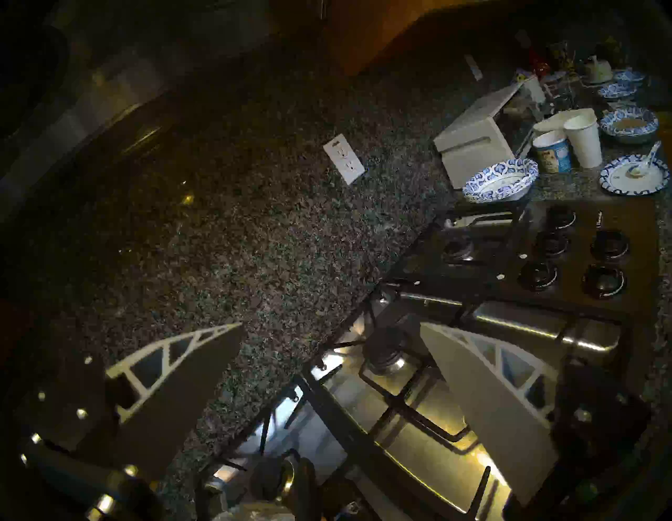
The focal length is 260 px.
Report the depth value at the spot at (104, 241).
403 millimetres.
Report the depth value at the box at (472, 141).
669 millimetres.
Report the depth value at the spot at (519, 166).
584 millimetres.
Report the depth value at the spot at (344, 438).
344 millimetres.
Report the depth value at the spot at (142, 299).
438 millimetres.
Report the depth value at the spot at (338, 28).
534 millimetres.
